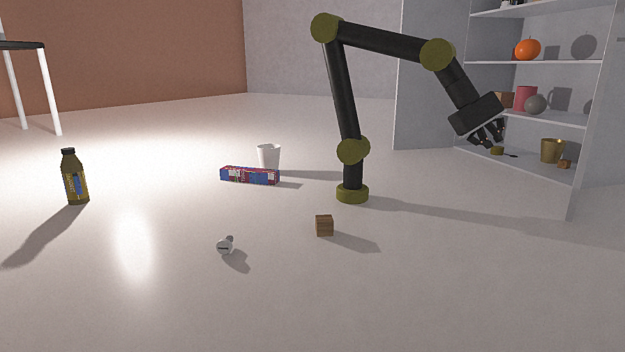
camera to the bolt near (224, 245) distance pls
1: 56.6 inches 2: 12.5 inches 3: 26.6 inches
3

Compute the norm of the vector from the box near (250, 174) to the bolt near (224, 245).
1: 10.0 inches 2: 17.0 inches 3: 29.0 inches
2

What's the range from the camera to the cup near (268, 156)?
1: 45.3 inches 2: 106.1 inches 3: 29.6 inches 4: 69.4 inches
1

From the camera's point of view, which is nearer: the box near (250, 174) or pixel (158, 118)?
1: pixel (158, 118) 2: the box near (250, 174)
2

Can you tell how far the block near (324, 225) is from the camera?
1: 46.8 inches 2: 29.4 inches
2

